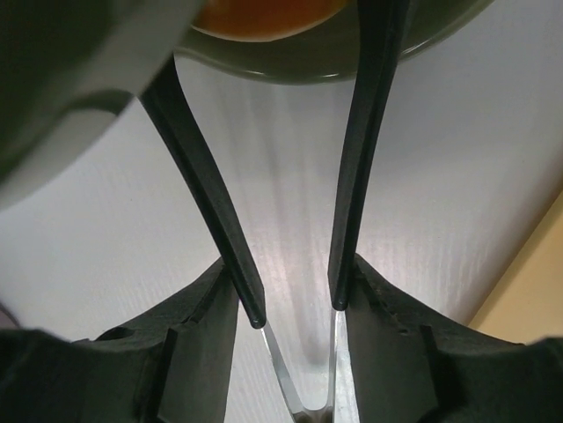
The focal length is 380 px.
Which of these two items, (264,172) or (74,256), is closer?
(264,172)

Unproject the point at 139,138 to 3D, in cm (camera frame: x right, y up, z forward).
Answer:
(-6.1, 3.1, 16.6)

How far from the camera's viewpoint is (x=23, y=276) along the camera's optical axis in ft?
0.725

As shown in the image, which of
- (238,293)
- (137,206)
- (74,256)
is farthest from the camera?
(74,256)

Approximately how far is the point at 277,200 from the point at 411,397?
0.114 meters

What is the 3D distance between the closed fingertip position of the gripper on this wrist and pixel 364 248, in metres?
0.042

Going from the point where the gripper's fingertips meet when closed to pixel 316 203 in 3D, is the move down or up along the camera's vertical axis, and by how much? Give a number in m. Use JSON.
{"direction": "up", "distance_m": 0.021}

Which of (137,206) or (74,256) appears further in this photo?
(74,256)

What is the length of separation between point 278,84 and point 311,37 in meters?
0.020

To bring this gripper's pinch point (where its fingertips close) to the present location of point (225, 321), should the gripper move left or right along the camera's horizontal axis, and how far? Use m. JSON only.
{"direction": "left", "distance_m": 0.021}

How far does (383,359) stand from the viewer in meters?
0.083

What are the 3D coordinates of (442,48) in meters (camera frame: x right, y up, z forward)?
(0.056, 0.056, 0.129)

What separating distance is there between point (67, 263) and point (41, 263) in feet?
0.053

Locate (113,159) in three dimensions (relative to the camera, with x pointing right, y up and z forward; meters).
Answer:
(-0.075, 0.023, 0.173)

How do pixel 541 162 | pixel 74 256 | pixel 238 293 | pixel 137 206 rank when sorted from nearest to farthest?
pixel 238 293
pixel 541 162
pixel 137 206
pixel 74 256

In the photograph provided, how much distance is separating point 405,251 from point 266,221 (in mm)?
65

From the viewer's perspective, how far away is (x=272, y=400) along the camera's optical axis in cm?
24.2

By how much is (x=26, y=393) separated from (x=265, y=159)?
0.132 m

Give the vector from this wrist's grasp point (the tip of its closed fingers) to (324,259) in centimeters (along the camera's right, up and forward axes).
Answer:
(1.6, -0.6, 3.2)

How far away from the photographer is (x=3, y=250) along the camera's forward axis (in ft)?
0.699

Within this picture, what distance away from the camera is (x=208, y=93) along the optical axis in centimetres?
15.1

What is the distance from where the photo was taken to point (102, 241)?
0.198m

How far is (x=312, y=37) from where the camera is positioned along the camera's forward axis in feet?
0.424

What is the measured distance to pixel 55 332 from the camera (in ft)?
0.794

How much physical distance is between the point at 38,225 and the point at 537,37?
0.768 feet

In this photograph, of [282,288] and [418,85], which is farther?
[282,288]

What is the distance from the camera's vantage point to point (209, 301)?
0.300 ft
